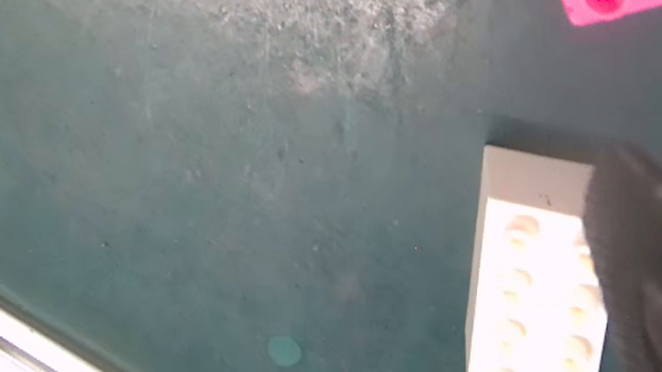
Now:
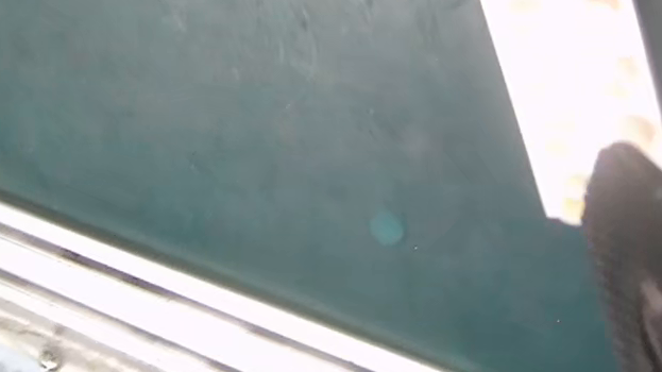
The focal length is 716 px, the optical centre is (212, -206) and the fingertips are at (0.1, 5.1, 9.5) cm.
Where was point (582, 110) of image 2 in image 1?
[537, 318]
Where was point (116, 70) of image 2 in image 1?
[56, 135]
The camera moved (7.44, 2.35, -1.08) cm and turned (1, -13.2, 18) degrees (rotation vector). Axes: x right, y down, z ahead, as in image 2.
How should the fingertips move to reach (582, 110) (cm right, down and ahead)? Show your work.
Match in image 1: (537, 318)
Lens distortion: small
Without the rotation = (537, 318) rotated by (-1, 13.2, -18) degrees = (959, 255)
Disparity in x = 959 − 582 = 377 px
Pixels from centre = 959 − 212 = 747 px
Depth = (focal length × move right − pixels from centre × move ahead) / disparity = (716 × 7.44 − 747 × (-1.08)) / 377 = (5327.04 − (-806.76)) / 377 = 6133.8 / 377 = 16.3 cm
Right of the camera ≈ 8.4 cm
Down from the camera ≈ 6.7 cm
From the fingertips = (right, down, depth) − fingertips = (8.4, 6.7, 16.3) − (0.1, 5.1, 9.5) = (8.3, 1.6, 6.8) cm
Is that point where the fingertips would close? no
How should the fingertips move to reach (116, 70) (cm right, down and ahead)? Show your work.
Match in image 1: (56, 135)
Lens distortion: small
Without the rotation = (56, 135) rotated by (-1, 13.2, -18) degrees = (335, 154)
Disparity in x = 335 − 116 = 219 px
Pixels from centre = 335 − 212 = 123 px
Depth = (focal length × move right − pixels from centre × move ahead) / disparity = (716 × 7.44 − 123 × (-1.08)) / 219 = (5327.04 − (-132.84)) / 219 = 5459.88 / 219 = 24.9 cm
Right of the camera ≈ -3.4 cm
Down from the camera ≈ 9.0 cm
From the fingertips = (right, down, depth) − fingertips = (-3.4, 9.0, 24.9) − (0.1, 5.1, 9.5) = (-3.5, 3.9, 15.4) cm
Is that point where the fingertips would close? no
